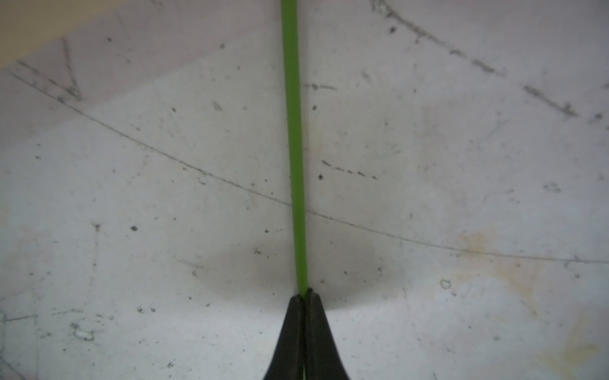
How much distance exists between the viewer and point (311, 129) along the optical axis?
0.077 m

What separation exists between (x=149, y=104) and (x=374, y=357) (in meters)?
0.143

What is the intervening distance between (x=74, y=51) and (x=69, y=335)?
129 mm

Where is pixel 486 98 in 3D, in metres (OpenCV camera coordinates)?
(0.062, -0.027, 0.072)

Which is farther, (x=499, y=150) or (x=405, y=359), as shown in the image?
(x=405, y=359)

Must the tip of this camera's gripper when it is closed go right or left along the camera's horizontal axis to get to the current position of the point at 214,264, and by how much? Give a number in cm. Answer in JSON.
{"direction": "left", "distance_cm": 3.9}

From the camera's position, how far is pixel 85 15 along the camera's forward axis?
0.223 ft

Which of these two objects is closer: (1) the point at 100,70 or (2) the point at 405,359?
(1) the point at 100,70

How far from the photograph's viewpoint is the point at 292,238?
9.0 centimetres

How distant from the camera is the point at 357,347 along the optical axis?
0.103m

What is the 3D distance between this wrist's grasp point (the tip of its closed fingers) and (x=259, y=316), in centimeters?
2.3

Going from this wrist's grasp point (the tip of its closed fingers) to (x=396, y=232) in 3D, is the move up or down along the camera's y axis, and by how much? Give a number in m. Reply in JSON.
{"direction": "up", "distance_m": 0.033}

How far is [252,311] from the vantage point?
0.101 m

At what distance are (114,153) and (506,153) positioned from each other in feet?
0.481

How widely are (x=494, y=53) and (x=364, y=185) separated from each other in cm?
5.6

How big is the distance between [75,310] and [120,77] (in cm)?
11.0

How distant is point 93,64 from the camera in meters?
0.075

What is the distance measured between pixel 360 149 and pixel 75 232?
0.127 m

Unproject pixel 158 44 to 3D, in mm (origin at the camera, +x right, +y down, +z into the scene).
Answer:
(-49, -45, 72)

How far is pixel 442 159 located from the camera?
78 millimetres

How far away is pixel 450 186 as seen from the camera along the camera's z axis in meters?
0.080

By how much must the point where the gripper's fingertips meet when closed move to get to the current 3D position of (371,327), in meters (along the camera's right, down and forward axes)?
(0.032, 0.012, 0.005)

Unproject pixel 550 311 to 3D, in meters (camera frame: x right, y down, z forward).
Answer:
(0.108, 0.051, 0.092)

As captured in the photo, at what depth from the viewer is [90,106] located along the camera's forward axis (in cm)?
7.9
